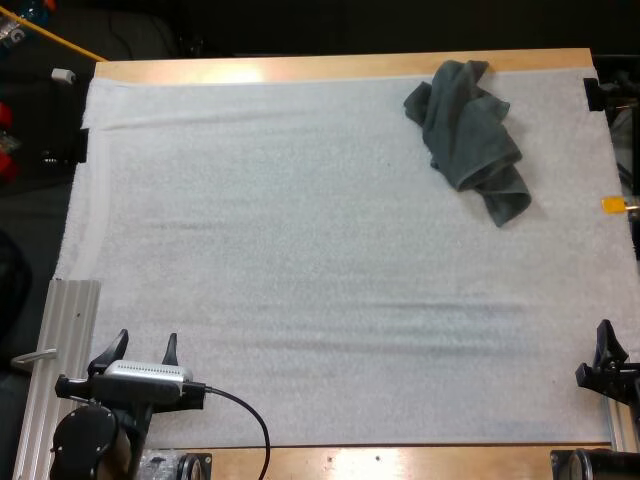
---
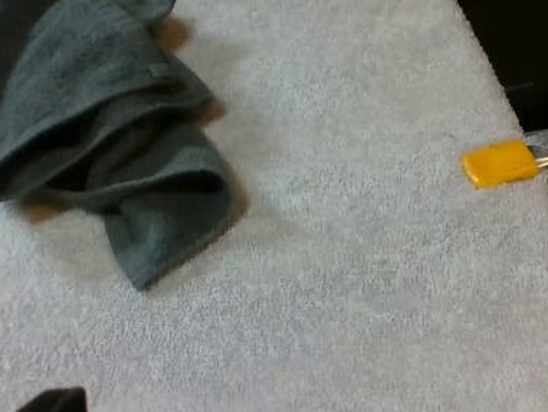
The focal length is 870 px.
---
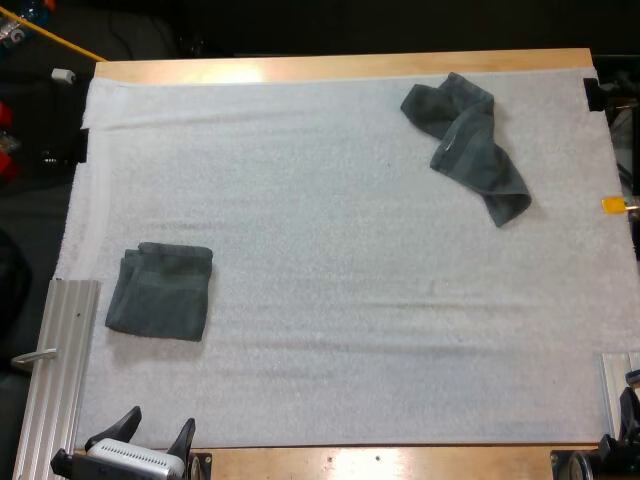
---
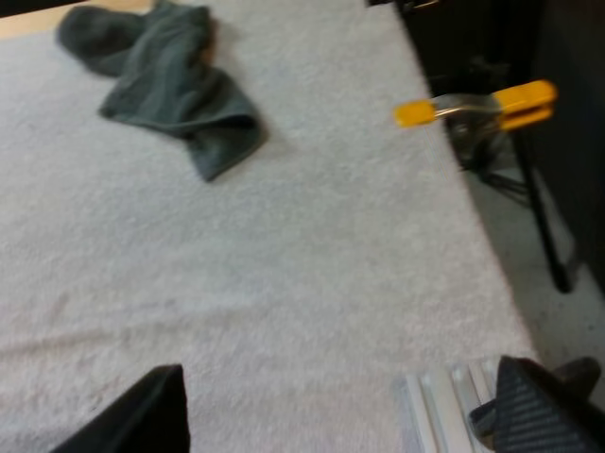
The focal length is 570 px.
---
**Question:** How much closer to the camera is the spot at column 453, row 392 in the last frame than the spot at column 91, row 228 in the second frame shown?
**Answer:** 10.8 centimeters

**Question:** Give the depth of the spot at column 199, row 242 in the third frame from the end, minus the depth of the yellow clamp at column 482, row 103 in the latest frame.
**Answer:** -9.0 centimeters

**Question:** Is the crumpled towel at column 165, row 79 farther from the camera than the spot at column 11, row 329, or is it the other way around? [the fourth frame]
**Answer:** the crumpled towel at column 165, row 79

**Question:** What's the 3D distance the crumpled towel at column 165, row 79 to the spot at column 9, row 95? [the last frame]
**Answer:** about 19.2 centimeters

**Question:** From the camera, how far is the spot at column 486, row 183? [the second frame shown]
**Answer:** about 44.5 centimeters

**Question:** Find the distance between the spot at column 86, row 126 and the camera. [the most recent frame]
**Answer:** about 57.1 centimeters

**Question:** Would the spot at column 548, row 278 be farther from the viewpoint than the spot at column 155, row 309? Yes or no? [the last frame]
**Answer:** yes

